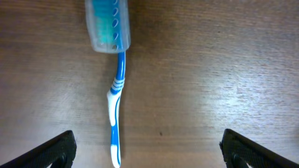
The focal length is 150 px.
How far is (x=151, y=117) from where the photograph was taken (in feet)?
0.501

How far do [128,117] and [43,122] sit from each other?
8.6 centimetres

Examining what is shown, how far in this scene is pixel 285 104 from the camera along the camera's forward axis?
149mm

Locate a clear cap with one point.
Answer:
(108, 23)

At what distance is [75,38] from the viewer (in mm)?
107

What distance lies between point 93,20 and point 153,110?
9.4 cm

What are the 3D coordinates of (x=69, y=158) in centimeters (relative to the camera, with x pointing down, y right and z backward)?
(4.3, -4.7, -8.8)

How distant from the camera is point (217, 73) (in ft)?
0.417

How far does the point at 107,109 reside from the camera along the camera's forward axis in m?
0.145

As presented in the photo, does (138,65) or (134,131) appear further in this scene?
(134,131)

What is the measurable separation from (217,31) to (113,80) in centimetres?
8.5

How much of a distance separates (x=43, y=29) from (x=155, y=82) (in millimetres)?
90

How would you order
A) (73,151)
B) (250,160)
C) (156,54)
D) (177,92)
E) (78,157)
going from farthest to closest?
(78,157) > (177,92) > (156,54) > (73,151) > (250,160)

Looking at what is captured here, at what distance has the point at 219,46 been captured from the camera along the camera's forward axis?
0.373 feet

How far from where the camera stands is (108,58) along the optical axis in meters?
0.117

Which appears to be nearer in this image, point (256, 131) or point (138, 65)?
point (138, 65)

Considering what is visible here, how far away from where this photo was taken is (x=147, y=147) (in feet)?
0.592

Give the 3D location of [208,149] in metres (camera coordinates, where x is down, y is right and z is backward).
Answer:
(0.081, 0.073, -0.187)
